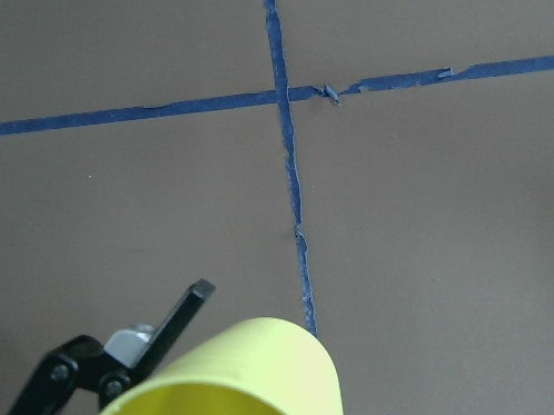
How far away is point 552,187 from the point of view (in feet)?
1.280

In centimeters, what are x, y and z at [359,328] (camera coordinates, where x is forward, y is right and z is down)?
(44.4, 7.2, 10.6)

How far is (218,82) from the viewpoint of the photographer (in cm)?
39.2

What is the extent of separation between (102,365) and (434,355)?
33.2cm

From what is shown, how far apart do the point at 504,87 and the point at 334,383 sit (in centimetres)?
27.9

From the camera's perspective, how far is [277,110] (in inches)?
15.50

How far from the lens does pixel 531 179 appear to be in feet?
1.280

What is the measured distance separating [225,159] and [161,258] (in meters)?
0.105

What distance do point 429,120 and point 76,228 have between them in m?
0.302

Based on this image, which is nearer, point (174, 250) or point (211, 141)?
point (211, 141)

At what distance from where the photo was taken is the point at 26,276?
0.461 meters

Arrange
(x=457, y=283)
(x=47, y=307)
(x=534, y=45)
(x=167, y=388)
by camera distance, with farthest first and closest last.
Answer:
(x=47, y=307), (x=457, y=283), (x=534, y=45), (x=167, y=388)

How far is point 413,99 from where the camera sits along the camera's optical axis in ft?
1.251

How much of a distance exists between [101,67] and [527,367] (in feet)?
1.417

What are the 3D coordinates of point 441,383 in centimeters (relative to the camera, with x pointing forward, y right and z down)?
(45.3, 14.7, 15.7)

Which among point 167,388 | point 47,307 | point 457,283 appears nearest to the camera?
point 167,388

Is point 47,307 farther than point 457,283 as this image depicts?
Yes

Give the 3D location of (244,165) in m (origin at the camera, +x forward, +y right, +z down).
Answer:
(0.410, -0.026, -0.034)

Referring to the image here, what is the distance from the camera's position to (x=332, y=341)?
0.451m

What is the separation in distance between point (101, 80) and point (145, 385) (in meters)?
0.307

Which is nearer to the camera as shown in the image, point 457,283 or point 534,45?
point 534,45

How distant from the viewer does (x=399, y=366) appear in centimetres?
45.2

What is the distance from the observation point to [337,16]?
36.9cm
